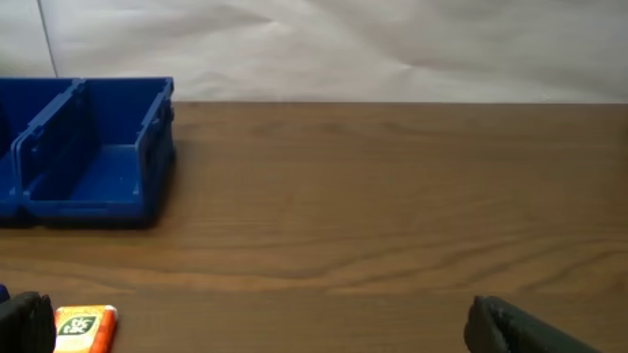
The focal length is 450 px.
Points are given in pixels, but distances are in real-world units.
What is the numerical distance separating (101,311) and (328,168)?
0.262 metres

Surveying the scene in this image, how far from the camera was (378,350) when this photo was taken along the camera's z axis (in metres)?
0.285

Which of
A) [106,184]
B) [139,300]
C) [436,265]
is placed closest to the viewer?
[139,300]

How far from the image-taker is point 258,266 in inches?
13.32

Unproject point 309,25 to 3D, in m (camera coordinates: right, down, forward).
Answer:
(-0.006, -0.191, 0.560)

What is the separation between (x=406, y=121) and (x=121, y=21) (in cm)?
38.1

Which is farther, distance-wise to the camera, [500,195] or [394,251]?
[500,195]

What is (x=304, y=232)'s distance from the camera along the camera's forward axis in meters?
0.375

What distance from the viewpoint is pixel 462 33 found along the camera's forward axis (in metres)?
0.585

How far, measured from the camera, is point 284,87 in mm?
603

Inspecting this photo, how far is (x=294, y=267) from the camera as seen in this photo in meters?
0.340

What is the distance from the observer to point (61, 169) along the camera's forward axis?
38.0 cm

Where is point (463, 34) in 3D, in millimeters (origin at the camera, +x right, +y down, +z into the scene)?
(189, -181, 586)

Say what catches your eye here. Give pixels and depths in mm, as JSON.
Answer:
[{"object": "orange candy", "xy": [76, 341], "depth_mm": 252}, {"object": "white backdrop", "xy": [376, 7], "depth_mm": 556}, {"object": "tray", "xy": [97, 171], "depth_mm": 433}]

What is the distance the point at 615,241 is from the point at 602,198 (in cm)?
7.0

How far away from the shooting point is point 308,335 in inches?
11.40

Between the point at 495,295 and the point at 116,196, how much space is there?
327 mm

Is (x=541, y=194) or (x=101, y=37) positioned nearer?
(x=541, y=194)
